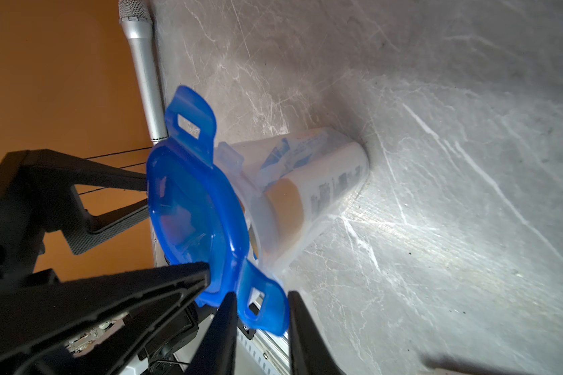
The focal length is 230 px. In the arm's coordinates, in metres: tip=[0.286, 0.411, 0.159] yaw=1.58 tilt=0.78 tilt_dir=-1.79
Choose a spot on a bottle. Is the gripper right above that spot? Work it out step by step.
Bottle: pixel (329, 177)
Spot straight below the gripper: (271, 295)
Error right in the image ~ -0.013 m (measured in the arm's xy plane; from this camera angle, the point appears right of the landing spot)
Error up in the image ~ 0.032 m
Image right, in the arm's axes = (cos(yaw), sin(yaw)) = (cos(1.58), sin(1.58)) = (-0.009, 1.000)
Image up, in the arm's axes = (-sin(yaw), cos(yaw)) = (-1.000, -0.009)
Move = error right * image right + error up * image up = -0.013 * (-0.009, 1.000) + 0.032 * (-1.000, -0.009) = (-0.032, -0.013) m
Target = tip + move = (0.286, 0.411) + (-0.032, -0.013) = (0.254, 0.398) m
Length of the move = sqrt((-0.032)**2 + (-0.013)**2) = 0.035 m
Lined up (within 0.02 m)? 0.035 >= 0.02, so no
